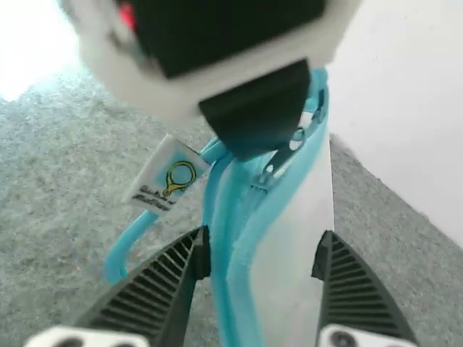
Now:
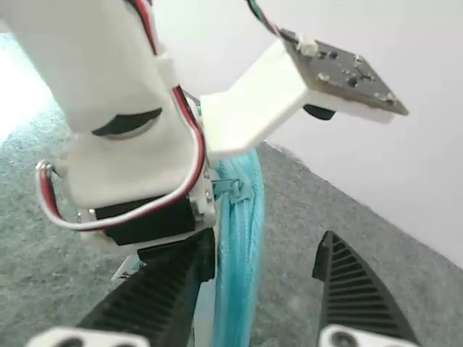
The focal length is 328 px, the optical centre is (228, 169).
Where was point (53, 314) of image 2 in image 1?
[54, 309]
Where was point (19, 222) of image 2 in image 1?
[27, 190]
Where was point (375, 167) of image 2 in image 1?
[442, 171]
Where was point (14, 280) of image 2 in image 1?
[13, 262]
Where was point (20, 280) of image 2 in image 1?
[20, 262]
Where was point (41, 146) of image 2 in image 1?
[63, 103]
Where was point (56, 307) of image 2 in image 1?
[56, 300]
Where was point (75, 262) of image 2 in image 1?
[85, 248]
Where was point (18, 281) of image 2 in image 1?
[17, 263]
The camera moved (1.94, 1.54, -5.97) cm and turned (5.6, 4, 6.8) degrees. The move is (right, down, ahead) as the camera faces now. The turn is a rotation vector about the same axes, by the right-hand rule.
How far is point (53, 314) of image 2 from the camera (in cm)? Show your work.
In image 1: (54, 309)
Lens distortion: small
Without the rotation = (54, 309) rotated by (-5.6, -4, -6.8) degrees = (35, 379)
Shift in y = 379 - 314 = 65 px
Pixels from centre = 379 - 169 = 210 px
Depth = (focal length * move down - pixels from centre * move ahead) / shift = (328 * 1.54 - 210 * (-5.97)) / 65 = (505.12 - (-1253.7)) / 65 = 1758.82 / 65 = 27.1 cm
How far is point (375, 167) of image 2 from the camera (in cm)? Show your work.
In image 1: (442, 171)
Lens distortion: small
Without the rotation = (442, 171) rotated by (-5.6, -4, -6.8) degrees = (412, 179)
Shift in x = 412 - 375 = 37 px
Pixels from centre = 412 - 228 = 184 px
Depth = (focal length * move right - pixels from centre * move ahead) / shift = (328 * 1.94 - 184 * (-5.97)) / 37 = (636.32 - (-1098.48)) / 37 = 1734.8 / 37 = 46.9 cm
